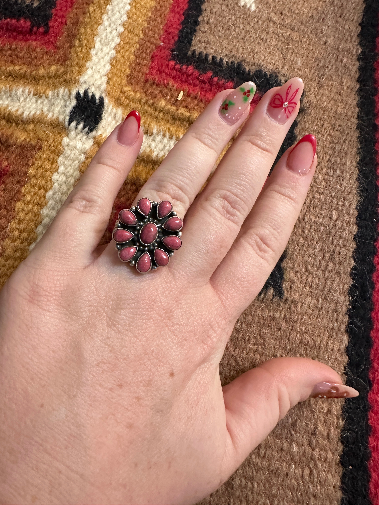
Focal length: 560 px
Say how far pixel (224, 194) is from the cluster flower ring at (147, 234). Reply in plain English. I get 40 millimeters.
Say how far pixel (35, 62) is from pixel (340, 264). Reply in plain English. I get 169 millimeters.
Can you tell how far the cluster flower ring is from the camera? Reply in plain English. It's about 210 millimeters away.
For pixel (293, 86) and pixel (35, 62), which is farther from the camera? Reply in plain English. Pixel (35, 62) is the farther one.
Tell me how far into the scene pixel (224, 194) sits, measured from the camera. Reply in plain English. Somewhere near 230 millimeters.
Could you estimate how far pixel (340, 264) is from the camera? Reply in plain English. Looks like 259 millimeters.
